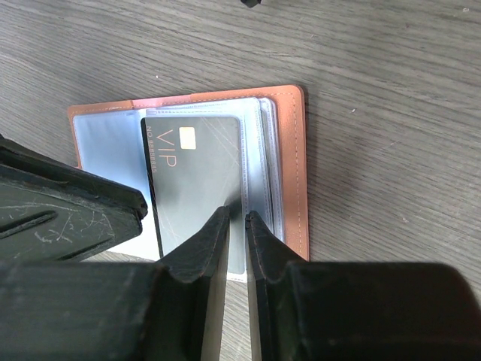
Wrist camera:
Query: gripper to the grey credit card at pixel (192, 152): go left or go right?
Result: Compared with the jaws, the grey credit card at pixel (192, 152) is off to the left.
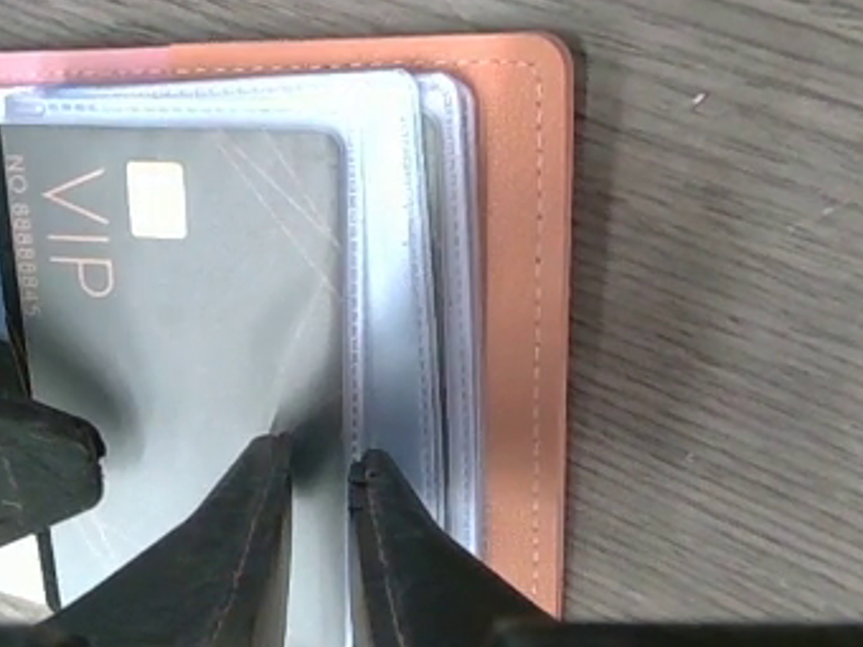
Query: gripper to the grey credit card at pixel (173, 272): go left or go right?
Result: Compared with the jaws, the grey credit card at pixel (173, 272) is off to the left.
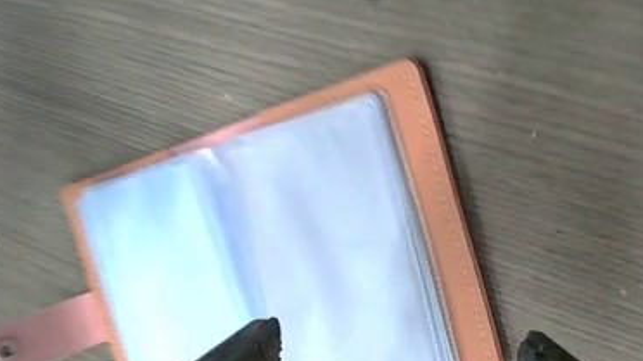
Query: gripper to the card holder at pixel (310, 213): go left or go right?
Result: Compared with the jaws, the card holder at pixel (310, 213) is off to the left.
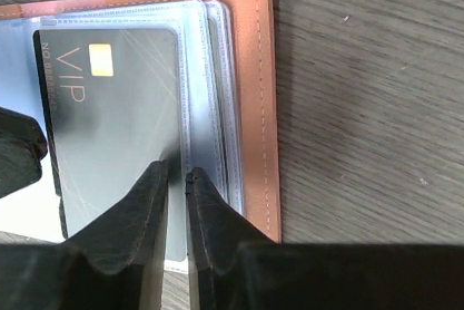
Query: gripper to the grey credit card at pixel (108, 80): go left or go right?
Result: Compared with the jaws, the grey credit card at pixel (108, 80) is off to the left.
